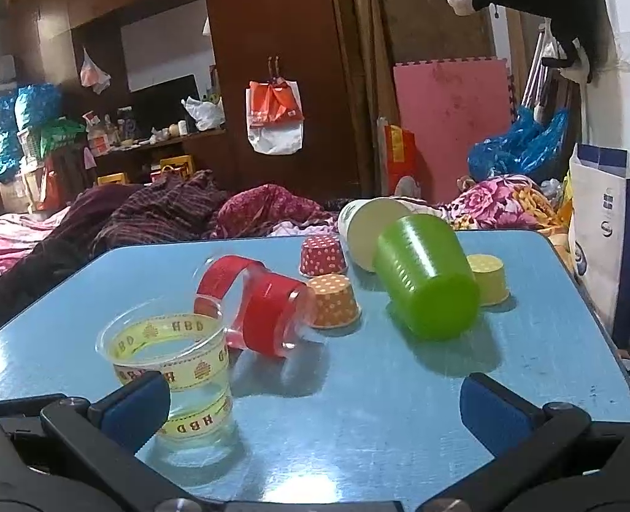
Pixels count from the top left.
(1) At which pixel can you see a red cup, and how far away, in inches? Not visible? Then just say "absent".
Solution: (264, 309), 12.1 in
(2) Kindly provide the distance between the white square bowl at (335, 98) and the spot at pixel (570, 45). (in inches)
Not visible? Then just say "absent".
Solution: absent
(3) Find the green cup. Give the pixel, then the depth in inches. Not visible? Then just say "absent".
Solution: (426, 285), 11.9 in
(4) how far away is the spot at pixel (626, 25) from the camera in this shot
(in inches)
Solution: The camera is 34.6 in from the spot at pixel (626, 25).
